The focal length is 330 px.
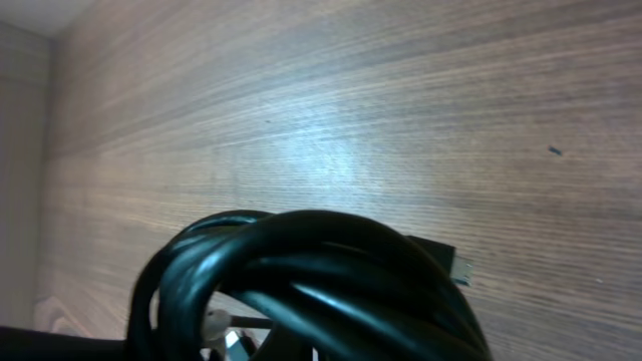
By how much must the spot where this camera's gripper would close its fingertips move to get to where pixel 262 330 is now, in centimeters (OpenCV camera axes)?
(-5.0, 10.3, 20.2)

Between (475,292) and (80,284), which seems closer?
(475,292)

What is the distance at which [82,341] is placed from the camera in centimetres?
10.6

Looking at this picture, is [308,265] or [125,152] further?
[125,152]

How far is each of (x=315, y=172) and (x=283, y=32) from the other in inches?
5.39

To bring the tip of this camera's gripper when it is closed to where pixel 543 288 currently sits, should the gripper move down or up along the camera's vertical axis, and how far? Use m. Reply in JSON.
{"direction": "down", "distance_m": 0.024}

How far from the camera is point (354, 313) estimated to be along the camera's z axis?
0.067 metres

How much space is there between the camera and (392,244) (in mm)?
73

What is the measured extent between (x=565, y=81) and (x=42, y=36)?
947 millimetres

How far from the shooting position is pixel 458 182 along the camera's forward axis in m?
0.202

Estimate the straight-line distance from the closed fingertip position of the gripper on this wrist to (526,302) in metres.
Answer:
0.146

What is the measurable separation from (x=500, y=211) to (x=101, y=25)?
2.202ft

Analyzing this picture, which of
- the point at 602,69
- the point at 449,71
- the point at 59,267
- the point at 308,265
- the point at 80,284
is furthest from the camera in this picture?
the point at 59,267

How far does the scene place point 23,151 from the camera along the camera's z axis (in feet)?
2.265

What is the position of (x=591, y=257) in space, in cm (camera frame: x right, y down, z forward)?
(13.8, 3.9, 16.3)

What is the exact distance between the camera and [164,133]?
415 mm

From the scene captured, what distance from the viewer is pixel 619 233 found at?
6.19 inches

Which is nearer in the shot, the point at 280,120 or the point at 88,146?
the point at 280,120

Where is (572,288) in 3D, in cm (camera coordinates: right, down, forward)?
(13.2, 5.6, 16.6)

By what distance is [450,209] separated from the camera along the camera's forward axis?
204 mm

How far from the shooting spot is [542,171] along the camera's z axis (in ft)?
0.580

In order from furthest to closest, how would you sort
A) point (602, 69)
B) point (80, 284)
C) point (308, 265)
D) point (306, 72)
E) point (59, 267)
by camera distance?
point (59, 267), point (80, 284), point (306, 72), point (602, 69), point (308, 265)

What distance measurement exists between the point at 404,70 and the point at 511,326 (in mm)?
172

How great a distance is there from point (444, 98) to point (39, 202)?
868 millimetres

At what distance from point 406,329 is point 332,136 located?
0.672ft

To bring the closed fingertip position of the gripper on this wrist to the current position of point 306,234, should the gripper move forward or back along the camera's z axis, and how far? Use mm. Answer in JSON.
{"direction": "back", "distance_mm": 23}

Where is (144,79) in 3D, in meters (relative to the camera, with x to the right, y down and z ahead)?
(-0.243, -0.141, 0.454)
